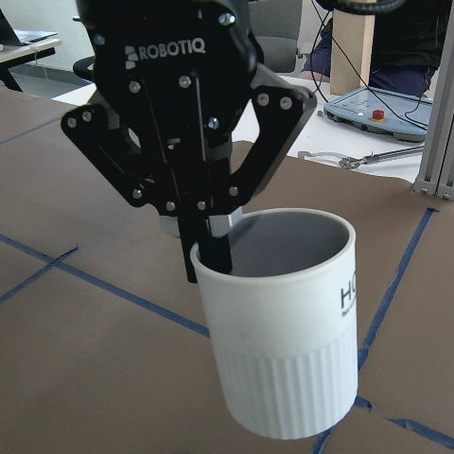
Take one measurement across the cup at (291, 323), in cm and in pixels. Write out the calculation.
Real span ~ 7.8 cm
Edge pixels: (208, 325), (356, 322)
Span in the image = sqrt((356 - 208)**2 + (325 - 322)**2) = 148 px
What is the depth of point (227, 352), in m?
0.224
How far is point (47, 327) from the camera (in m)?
0.474
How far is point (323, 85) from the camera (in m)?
1.379
